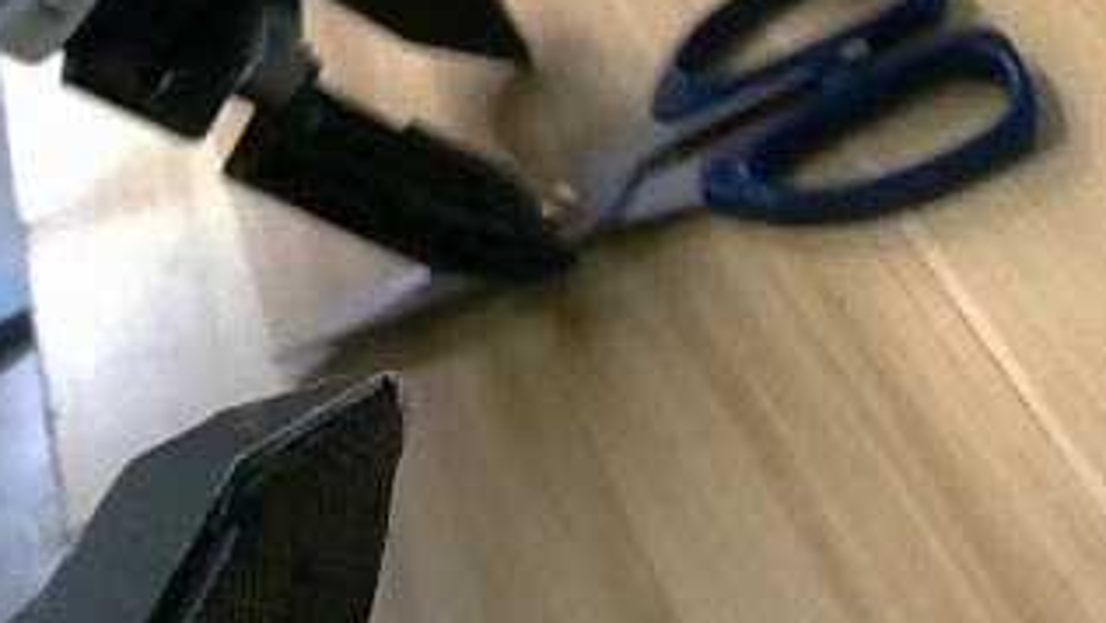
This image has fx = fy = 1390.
How far back from the lens is the scissors, in m? 0.327
I'd like to know the width of the scissors. [m] 0.106
